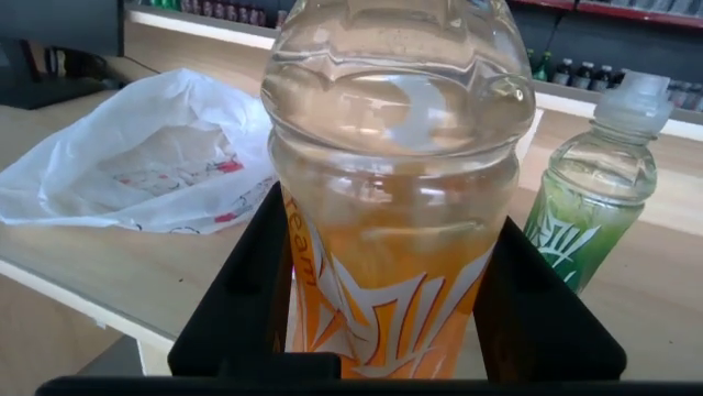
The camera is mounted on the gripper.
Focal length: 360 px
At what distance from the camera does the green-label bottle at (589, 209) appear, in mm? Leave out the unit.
258
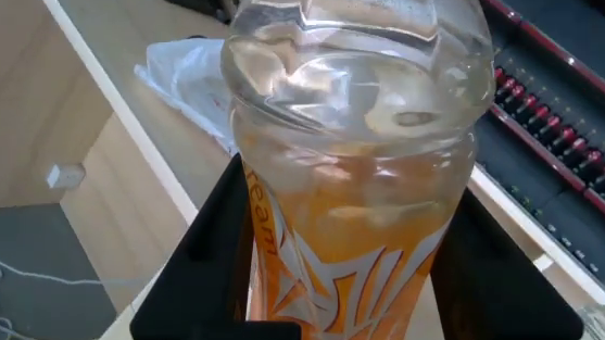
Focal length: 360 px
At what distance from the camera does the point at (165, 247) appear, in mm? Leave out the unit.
1178
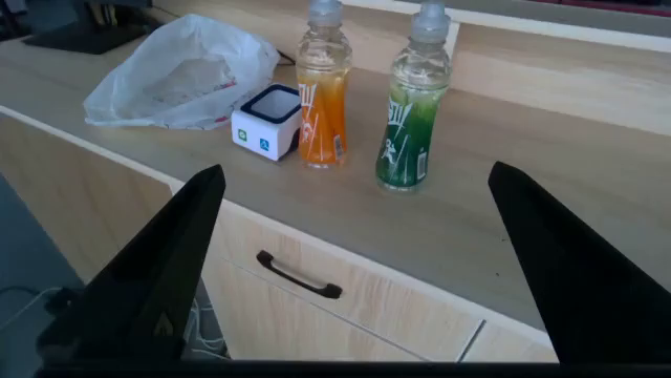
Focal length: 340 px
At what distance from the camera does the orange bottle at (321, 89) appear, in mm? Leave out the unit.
425
